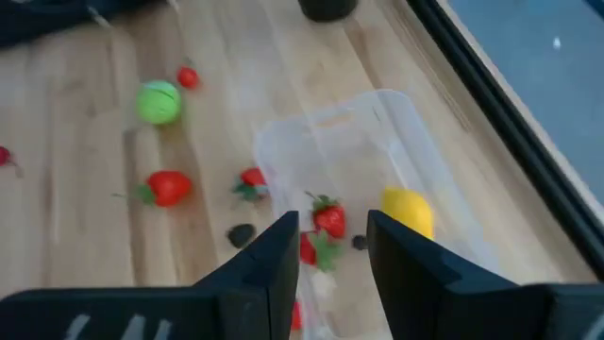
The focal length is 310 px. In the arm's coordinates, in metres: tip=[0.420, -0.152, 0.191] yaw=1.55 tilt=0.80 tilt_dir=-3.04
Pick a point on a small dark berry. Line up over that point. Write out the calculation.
Small dark berry: pixel (242, 232)
Spot straight below the gripper: (343, 278)
Error right in the picture ≈ -0.095 m
Error up in the picture ≈ 0.041 m
Picture right, in the arm's axes = (cos(yaw), sin(yaw)) = (cos(1.55), sin(1.55)) = (0.021, 1.000)
Picture up, in the arm's axes = (-sin(yaw), cos(yaw)) = (-1.000, 0.021)
Move = error right × picture right + error up × picture up = -0.095 × (0.021, 1.000) + 0.041 × (-1.000, 0.021) = (-0.043, -0.094) m
Target = tip + move = (0.420, -0.152) + (-0.043, -0.094) = (0.377, -0.246) m
Length of the move = √((-0.043)² + (-0.094)²) = 0.103 m
Already lined up (within 0.02 m)? 0.103 ≥ 0.02, so no
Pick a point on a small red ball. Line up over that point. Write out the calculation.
Small red ball: pixel (187, 75)
Spot straight below the gripper: (343, 278)
Error right in the picture ≈ -0.182 m
Error up in the picture ≈ 0.238 m
Picture right, in the arm's axes = (cos(yaw), sin(yaw)) = (cos(1.55), sin(1.55)) = (0.021, 1.000)
Picture up, in the arm's axes = (-sin(yaw), cos(yaw)) = (-1.000, 0.021)
Move = error right × picture right + error up × picture up = -0.182 × (0.021, 1.000) + 0.238 × (-1.000, 0.021) = (-0.242, -0.177) m
Target = tip + move = (0.420, -0.152) + (-0.242, -0.177) = (0.178, -0.329) m
Length of the move = √((-0.242)² + (-0.177)²) = 0.300 m
Already lined up (within 0.02 m)? 0.300 ≥ 0.02, so no
